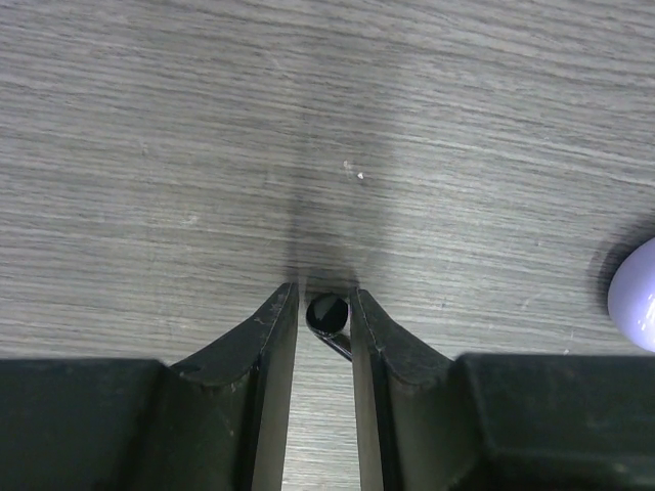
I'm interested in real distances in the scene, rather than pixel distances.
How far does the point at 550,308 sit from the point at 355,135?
0.345 ft

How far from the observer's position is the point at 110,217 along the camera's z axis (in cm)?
13.3

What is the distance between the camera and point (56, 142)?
123mm

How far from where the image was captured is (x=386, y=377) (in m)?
0.068

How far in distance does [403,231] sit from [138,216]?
0.297 ft

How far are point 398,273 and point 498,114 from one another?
6.3 cm

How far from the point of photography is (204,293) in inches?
5.78

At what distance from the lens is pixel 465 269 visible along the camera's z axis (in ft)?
0.490

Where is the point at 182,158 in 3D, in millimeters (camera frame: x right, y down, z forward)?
(-46, -28, 127)

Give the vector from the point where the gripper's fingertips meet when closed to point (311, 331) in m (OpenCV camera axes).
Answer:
(-0.004, 0.016, 0.007)

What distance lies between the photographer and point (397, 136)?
0.421 feet

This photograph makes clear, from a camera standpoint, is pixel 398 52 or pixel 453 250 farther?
pixel 453 250

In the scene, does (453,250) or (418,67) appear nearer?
(418,67)

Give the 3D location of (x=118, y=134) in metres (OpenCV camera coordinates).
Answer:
(-0.065, -0.035, 0.123)

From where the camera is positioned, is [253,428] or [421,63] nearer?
[253,428]

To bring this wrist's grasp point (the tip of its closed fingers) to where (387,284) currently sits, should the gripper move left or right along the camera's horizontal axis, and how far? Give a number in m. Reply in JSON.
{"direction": "right", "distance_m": 0.025}

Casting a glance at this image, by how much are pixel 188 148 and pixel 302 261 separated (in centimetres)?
5.3

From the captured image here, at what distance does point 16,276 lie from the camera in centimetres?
14.0

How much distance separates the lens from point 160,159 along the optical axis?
0.415ft

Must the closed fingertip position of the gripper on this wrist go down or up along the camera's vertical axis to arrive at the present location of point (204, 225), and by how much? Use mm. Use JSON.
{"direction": "up", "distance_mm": 24}

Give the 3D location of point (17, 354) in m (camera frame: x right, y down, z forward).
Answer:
(-0.119, 0.041, 0.152)

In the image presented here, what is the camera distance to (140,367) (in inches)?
1.34

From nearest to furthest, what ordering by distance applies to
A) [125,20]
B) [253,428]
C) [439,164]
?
[253,428] < [125,20] < [439,164]

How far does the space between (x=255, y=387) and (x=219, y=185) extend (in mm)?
82

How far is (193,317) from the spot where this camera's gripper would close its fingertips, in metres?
0.049

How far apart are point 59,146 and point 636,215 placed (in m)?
0.198

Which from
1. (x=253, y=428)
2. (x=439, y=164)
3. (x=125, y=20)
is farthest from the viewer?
(x=439, y=164)
